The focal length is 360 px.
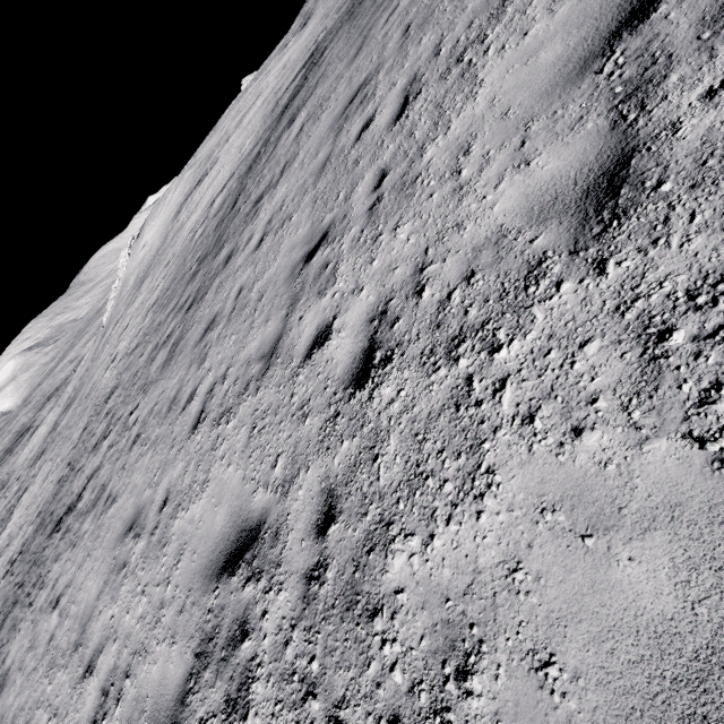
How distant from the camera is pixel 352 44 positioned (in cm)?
982

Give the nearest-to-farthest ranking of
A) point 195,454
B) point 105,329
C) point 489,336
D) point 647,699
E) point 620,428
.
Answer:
point 647,699, point 620,428, point 489,336, point 195,454, point 105,329

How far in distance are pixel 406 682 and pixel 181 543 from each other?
3.86m

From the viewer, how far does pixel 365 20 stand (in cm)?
991

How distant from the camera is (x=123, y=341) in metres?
20.4

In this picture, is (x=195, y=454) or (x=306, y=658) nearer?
(x=306, y=658)

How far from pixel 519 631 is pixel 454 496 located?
2.38 feet

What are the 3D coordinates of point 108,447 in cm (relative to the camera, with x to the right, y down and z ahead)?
(-793, 267, 1130)

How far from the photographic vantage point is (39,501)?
725 inches

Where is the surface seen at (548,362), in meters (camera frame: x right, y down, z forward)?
(1.12, 0.00, 2.19)

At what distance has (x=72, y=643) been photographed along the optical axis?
6238 millimetres

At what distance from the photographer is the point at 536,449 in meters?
2.03

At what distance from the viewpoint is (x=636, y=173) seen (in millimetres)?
2252

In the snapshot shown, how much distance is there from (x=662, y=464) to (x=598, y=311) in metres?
0.88

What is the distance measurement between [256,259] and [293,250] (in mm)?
1866

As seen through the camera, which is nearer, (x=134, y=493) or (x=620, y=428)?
(x=620, y=428)

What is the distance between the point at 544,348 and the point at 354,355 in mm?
1860

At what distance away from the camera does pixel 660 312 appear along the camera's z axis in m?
1.86

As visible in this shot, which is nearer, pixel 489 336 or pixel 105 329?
pixel 489 336

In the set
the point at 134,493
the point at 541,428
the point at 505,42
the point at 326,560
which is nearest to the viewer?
the point at 541,428

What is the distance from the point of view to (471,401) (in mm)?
2467

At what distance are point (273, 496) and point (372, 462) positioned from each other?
4.61 ft

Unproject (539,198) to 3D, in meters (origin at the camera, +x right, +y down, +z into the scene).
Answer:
(1.34, -1.23, 2.73)
